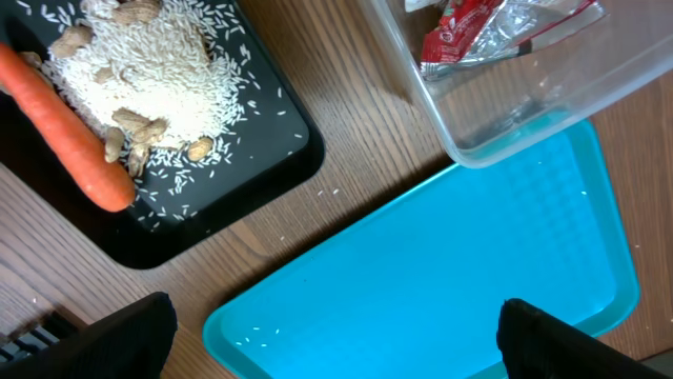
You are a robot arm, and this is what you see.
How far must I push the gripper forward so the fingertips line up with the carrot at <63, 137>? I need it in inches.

roughly 6.0 inches

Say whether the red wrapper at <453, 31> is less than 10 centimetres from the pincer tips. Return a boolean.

false

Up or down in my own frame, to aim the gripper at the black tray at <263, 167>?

down

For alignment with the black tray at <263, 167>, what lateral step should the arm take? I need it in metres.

0.061 metres left

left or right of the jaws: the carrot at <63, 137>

left

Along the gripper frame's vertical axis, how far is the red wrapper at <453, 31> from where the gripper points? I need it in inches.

2.7 inches up

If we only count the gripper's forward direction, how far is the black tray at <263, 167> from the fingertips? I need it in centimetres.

roughly 19.1 centimetres

